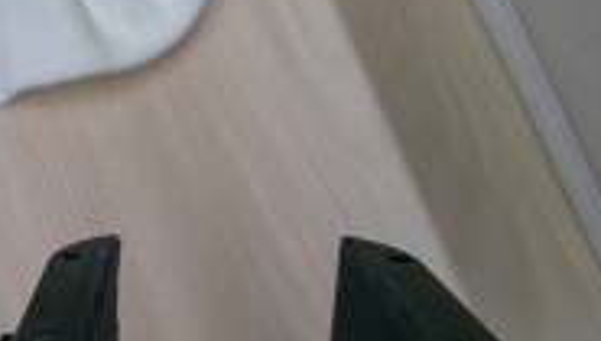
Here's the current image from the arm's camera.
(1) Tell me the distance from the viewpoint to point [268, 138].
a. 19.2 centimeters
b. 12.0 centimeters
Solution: a
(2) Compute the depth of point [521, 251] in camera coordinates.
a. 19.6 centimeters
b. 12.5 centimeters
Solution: a
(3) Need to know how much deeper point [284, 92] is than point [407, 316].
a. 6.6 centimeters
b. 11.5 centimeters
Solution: b
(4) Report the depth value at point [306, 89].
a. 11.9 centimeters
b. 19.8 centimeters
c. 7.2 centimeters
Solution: b
